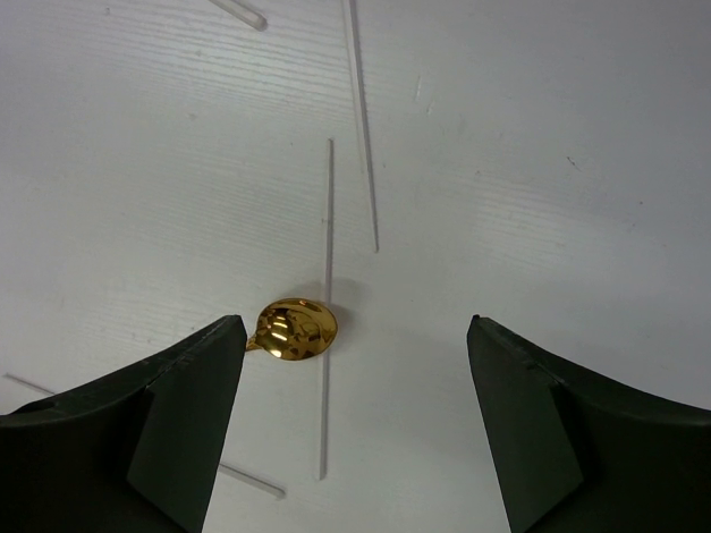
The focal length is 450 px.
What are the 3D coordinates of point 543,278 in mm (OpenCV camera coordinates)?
(115, 7, 272)

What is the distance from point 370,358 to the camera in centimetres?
29.6

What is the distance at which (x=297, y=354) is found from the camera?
11.13 inches

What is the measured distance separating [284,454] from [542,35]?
31.4cm

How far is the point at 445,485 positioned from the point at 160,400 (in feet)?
0.886

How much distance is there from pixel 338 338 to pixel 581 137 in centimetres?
19.1

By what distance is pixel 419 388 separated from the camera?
0.295m

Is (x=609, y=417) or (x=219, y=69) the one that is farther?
(x=219, y=69)

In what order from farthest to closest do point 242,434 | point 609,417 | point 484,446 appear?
point 242,434 > point 484,446 > point 609,417

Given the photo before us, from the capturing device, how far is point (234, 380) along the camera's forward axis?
0.136 meters

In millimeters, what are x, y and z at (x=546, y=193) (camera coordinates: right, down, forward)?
(112, -43, 263)

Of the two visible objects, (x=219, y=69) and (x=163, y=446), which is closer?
(x=163, y=446)

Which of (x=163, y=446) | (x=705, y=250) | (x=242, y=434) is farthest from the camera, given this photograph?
(x=242, y=434)

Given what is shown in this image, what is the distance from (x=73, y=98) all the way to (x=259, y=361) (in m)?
0.215

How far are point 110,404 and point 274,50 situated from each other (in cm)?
24.8

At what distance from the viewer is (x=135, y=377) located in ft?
0.301

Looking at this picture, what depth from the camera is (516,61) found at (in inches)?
9.92

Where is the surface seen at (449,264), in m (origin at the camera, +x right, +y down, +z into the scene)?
(0.058, -0.001, 0.278)

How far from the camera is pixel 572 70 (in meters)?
0.249

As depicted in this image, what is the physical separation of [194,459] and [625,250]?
10.17 inches

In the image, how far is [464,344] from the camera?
0.938 ft

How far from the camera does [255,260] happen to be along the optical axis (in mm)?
295

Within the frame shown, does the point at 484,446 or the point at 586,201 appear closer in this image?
the point at 586,201
